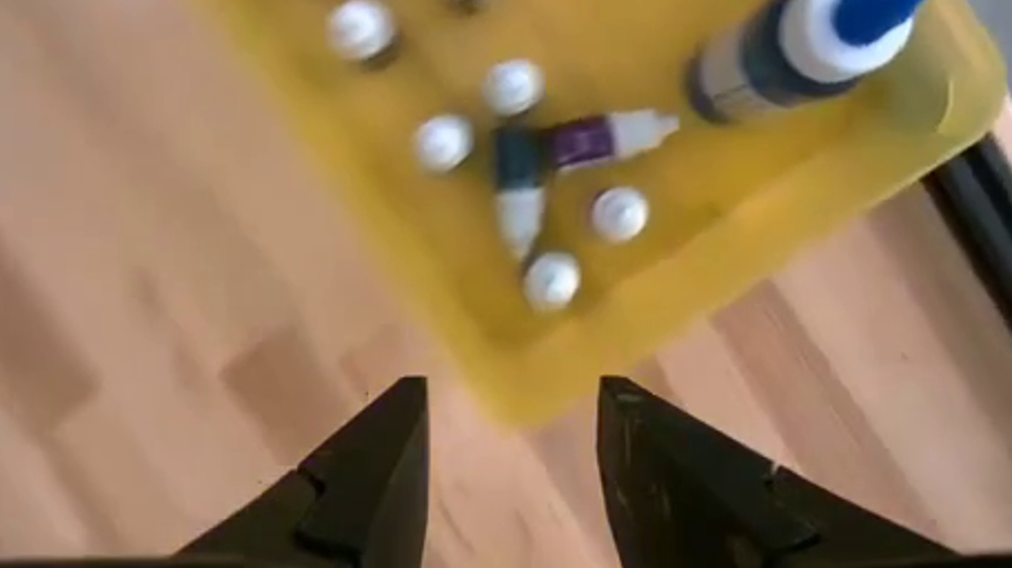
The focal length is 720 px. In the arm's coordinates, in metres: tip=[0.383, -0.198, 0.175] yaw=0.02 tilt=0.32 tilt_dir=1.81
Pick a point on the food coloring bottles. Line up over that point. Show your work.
Food coloring bottles: pixel (507, 85)
Where the gripper would land: (507, 308)
Offset right in the image ≈ -0.001 m
Offset up in the image ≈ 0.079 m
Image right, in the arm's axes = (cos(yaw), sin(yaw)) = (cos(0.02), sin(0.02)) = (1.000, 0.020)
Image up, in the arm's axes = (-sin(yaw), cos(yaw)) = (-0.020, 1.000)
Move = offset right · image right + offset up · image up = -0.001 · (1.000, 0.020) + 0.079 · (-0.020, 1.000) = (-0.003, 0.079) m
Goal = tip + move = (0.383, -0.198) + (-0.003, 0.079) = (0.380, -0.119) m
Length of the move = √((-0.003)² + 0.079²) = 0.079 m
Lined up already (within 0.02 m)? 0.079 ≥ 0.02, so no
